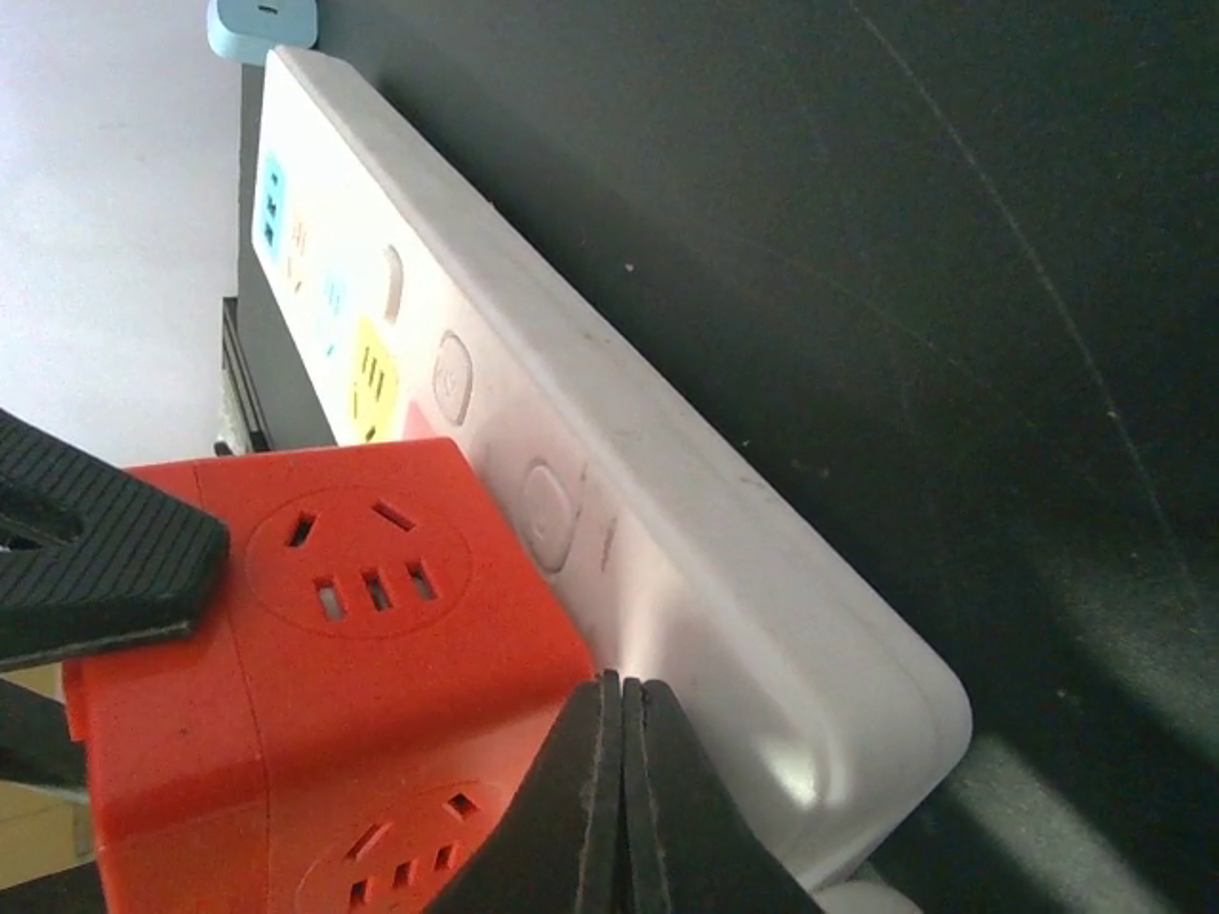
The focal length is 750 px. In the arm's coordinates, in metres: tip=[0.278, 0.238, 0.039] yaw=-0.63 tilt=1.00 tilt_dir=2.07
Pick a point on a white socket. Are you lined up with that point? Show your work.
White socket: at (686, 574)
Going straight down, the gripper lands at: (811, 661)
Offset right in the picture ≈ 0.004 m
Offset up in the picture ≈ 0.018 m
Picture right, in the arm's axes = (cos(yaw), sin(yaw)) = (cos(-0.63), sin(-0.63)) = (0.808, -0.589)
Picture up, in the arm's axes = (-sin(yaw), cos(yaw)) = (0.589, 0.808)
Move = offset right × picture right + offset up × picture up = 0.004 × (0.808, -0.589) + 0.018 × (0.589, 0.808) = (0.014, 0.012) m
Goal = tip + move = (0.278, 0.238) + (0.014, 0.012) = (0.292, 0.250) m
Distance to move = √(0.014² + 0.012²) = 0.018 m
Lined up (within 0.02 m)? 0.018 < 0.02, so yes
